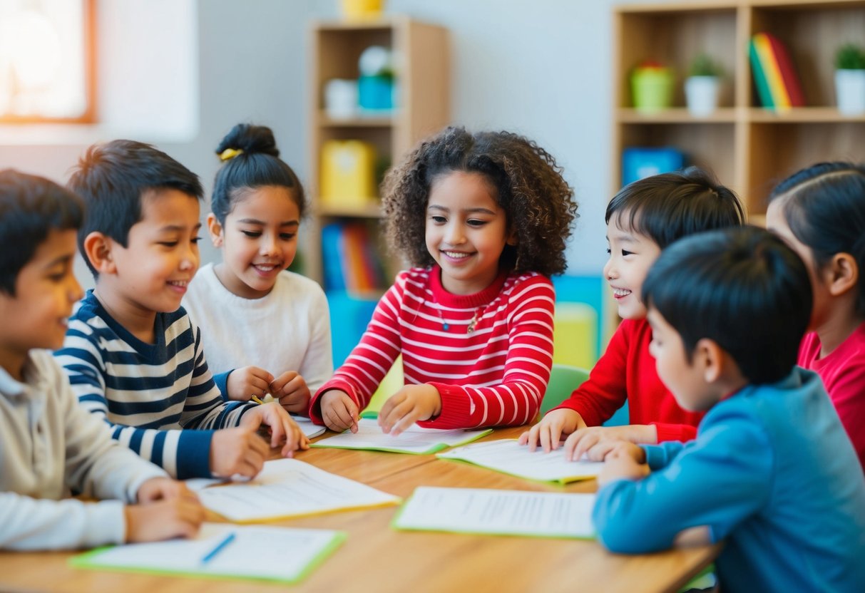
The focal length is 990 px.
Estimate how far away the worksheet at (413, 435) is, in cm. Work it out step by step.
Endpoints: (312, 445), (491, 430)
Actual size ≈ 30.3 cm
Size in the image = √((491 - 312)² + (445 - 430)²) = 180 px
Distance from the camera = focal length · actual size / size in the image = 990 · 30.3 / 180 = 166.7 cm
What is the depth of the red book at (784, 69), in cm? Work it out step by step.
Endpoints: (772, 34), (798, 106)
Actual size ≈ 29.9 cm
Size in the image = √((798 - 772)² + (106 - 34)²) = 77 px
Distance from the camera = focal length · actual size / size in the image = 990 · 29.9 / 77 = 384.4 cm
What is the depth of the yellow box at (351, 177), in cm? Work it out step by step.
Endpoints: (347, 140), (347, 207)
Actual size ≈ 31.5 cm
Size in the image = 207 - 140 = 67 px
Distance from the camera = focal length · actual size / size in the image = 990 · 31.5 / 67 = 465.4 cm
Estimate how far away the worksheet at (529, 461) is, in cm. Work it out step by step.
Endpoints: (452, 449), (598, 475)
Actual size ≈ 22.6 cm
Size in the image = √((598 - 452)² + (475 - 449)²) = 148 px
Distance from the camera = focal length · actual size / size in the image = 990 · 22.6 / 148 = 151.2 cm
